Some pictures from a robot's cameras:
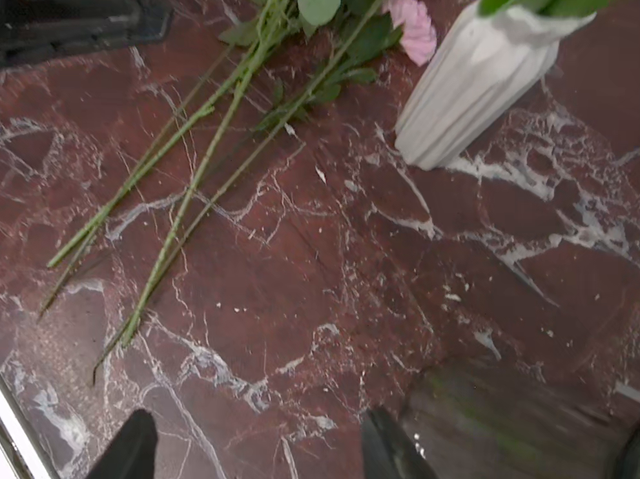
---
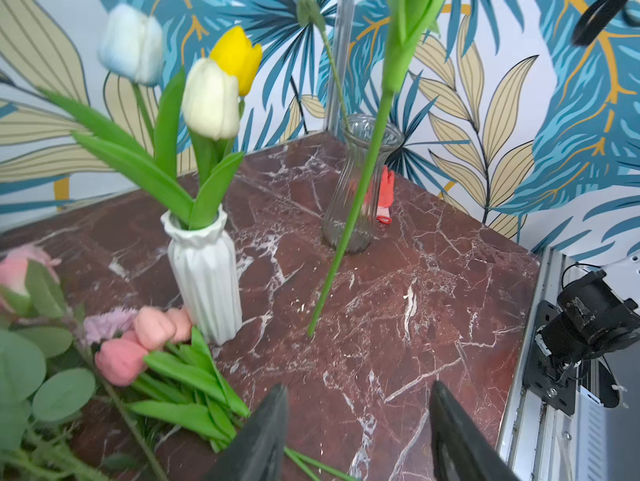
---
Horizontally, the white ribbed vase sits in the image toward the left.
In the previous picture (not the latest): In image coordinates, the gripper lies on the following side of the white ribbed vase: left.
